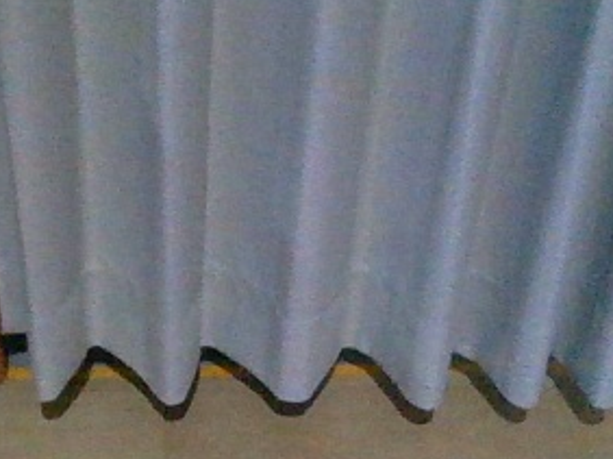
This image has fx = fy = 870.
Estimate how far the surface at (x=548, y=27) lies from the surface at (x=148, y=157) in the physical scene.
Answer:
Approx. 379 millimetres
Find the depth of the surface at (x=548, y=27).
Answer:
Approx. 808 millimetres
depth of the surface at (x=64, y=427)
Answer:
Approx. 891 millimetres
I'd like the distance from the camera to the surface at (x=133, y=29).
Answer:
Approx. 780 millimetres
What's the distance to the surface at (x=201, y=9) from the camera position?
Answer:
Approx. 749 millimetres
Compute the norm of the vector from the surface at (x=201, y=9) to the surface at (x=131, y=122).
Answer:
Approx. 134 millimetres
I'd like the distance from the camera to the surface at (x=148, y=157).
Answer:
Approx. 835 millimetres
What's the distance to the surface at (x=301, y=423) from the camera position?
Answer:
Approx. 928 millimetres
